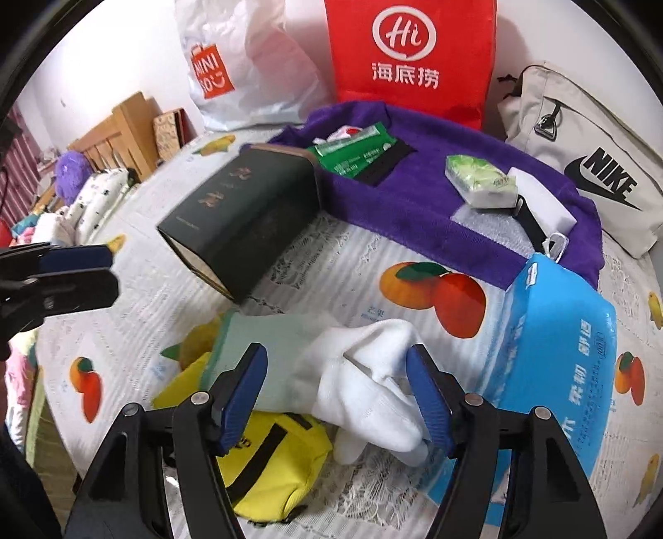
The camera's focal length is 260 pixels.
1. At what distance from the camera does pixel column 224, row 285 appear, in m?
About 0.157 m from the camera.
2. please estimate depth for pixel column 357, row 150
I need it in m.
Close to 0.252 m.
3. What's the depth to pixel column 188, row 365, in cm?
15.9 cm, roughly.
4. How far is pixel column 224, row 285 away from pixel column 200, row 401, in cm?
The distance is about 10.0 cm.
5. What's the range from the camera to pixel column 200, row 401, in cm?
I'd estimate 6.9 cm.
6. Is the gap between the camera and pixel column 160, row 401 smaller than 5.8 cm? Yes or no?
no
